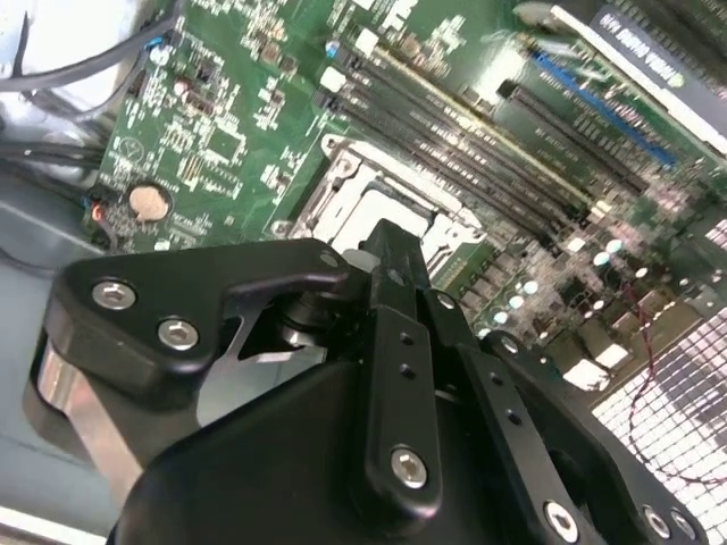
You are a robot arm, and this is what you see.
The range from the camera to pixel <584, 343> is 28 centimeters.
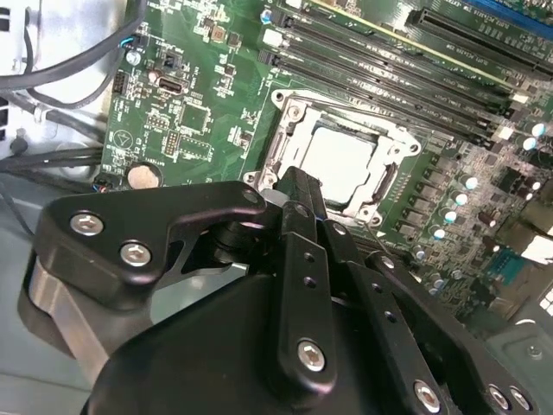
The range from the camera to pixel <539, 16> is 18 centimeters.
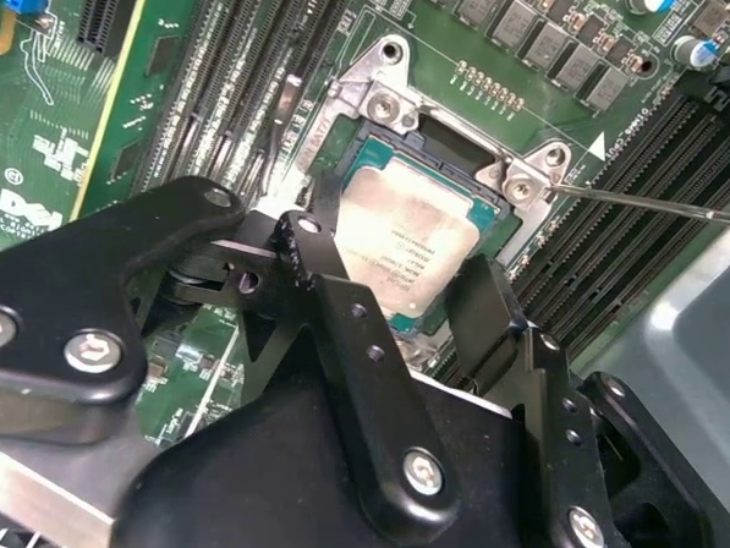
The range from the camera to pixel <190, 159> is 14 centimeters.
